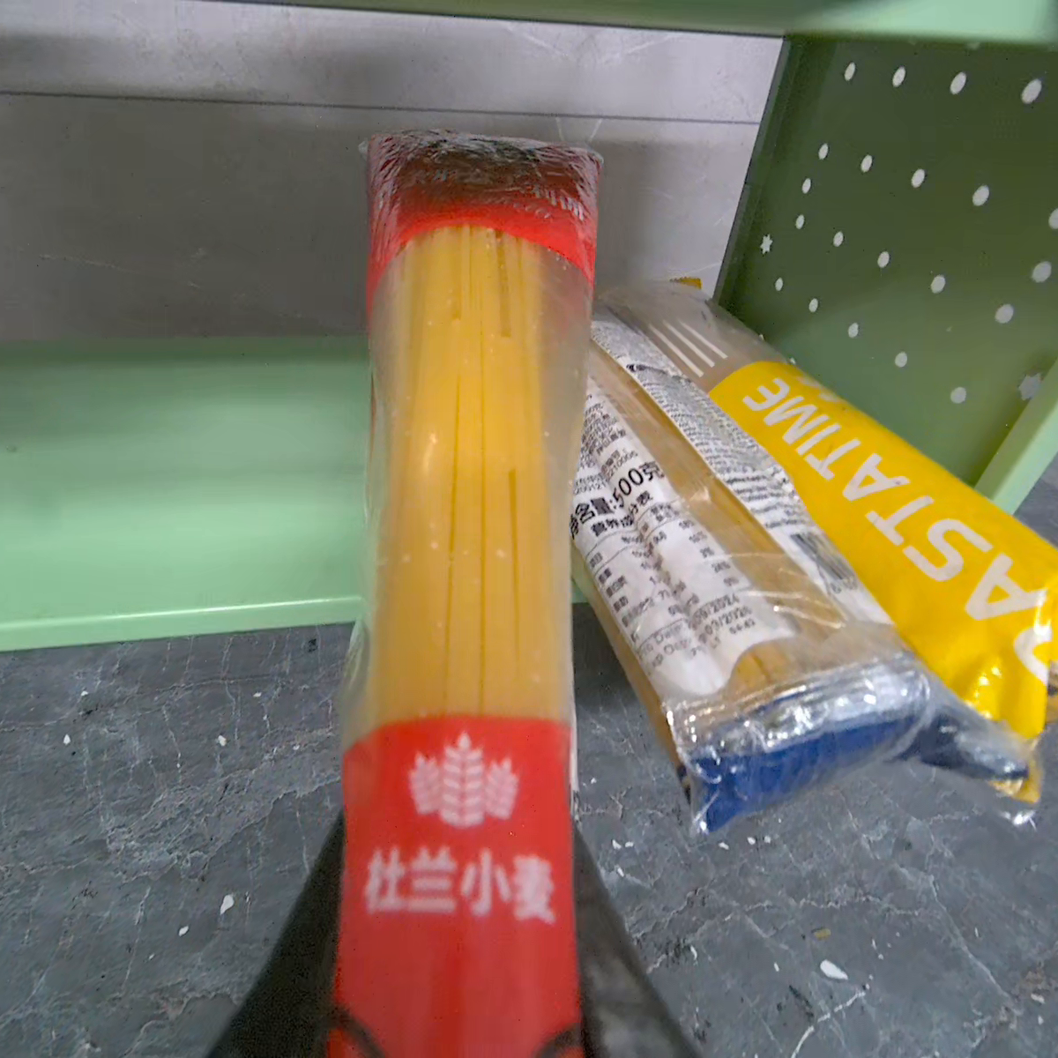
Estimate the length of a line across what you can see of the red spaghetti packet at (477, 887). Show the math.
Actual span ~ 2.1 cm
Edge pixels: (343, 887), (571, 887)
Span in the image = 571 - 343 = 228 px
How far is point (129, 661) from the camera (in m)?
0.318
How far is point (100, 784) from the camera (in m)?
0.267
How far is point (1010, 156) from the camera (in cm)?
20.5
